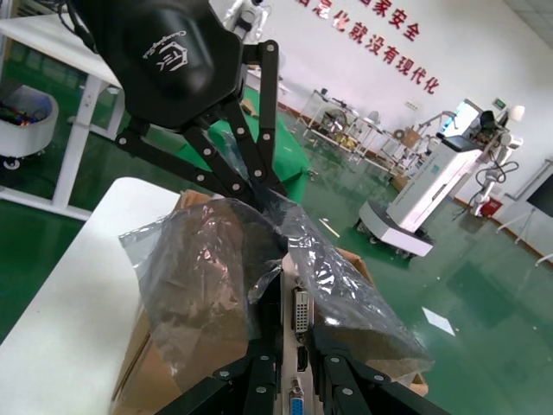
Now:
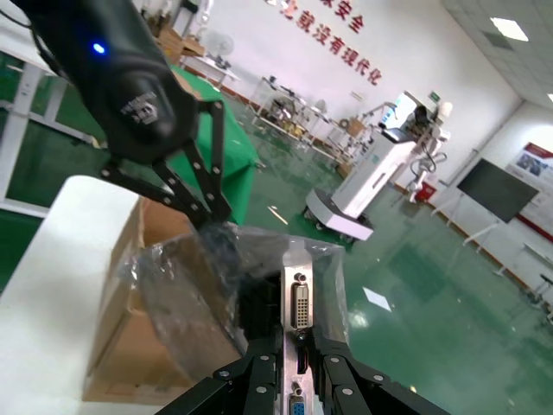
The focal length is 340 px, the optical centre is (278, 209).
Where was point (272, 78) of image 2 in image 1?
[324, 90]
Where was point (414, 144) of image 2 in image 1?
[480, 153]
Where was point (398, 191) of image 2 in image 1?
[459, 205]
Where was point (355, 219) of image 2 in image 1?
[413, 233]
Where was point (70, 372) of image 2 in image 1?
[97, 391]
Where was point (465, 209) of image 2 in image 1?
[537, 226]
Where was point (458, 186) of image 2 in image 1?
[528, 200]
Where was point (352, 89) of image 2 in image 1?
[407, 99]
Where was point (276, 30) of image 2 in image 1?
[327, 43]
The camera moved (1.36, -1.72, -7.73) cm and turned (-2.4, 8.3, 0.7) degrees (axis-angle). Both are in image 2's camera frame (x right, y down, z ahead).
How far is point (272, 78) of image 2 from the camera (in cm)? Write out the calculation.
Same point in image 1: (324, 90)
Lens distortion: small
Without the rotation = (324, 90) rotated by (2.4, -8.3, -0.7) degrees = (273, 75)
Parallax in y = 75 - 78 = -3 px, too small to triangulate
Depth ~ 570.4 cm
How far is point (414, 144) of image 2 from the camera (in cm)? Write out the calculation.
Same point in image 1: (480, 153)
Lens distortion: small
Without the rotation = (480, 153) rotated by (2.4, -8.3, -0.7) degrees = (419, 141)
Parallax in x = 419 - 414 = 5 px, too small to triangulate
Depth ~ 309.5 cm
